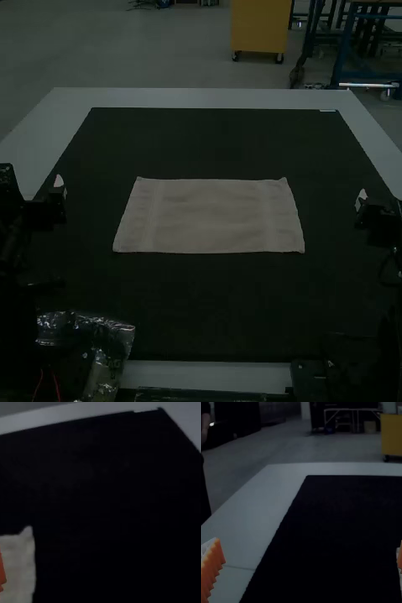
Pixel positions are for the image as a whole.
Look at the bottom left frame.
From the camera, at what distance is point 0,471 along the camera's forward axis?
0.670m

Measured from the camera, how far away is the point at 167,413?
0.840m

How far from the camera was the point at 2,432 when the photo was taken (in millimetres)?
949

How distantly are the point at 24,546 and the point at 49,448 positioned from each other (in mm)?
345

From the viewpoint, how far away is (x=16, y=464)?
0.684 metres

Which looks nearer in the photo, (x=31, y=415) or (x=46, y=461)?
(x=46, y=461)

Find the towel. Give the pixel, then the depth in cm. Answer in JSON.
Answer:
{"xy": [16, 577], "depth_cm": 38.7}

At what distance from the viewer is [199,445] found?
66.4 cm

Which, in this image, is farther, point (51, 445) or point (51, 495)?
point (51, 445)

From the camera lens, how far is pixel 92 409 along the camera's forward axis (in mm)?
1009

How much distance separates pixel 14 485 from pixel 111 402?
1.849ft

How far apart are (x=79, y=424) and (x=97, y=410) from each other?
0.159m

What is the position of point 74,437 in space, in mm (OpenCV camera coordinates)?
(-61, -148, 769)

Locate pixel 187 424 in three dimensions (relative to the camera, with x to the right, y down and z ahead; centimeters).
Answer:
(20.7, -18.8, 78.4)

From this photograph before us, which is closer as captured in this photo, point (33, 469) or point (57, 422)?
point (33, 469)

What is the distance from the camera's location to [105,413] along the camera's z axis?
942mm

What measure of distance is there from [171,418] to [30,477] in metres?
0.387

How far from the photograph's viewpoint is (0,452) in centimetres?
76.7
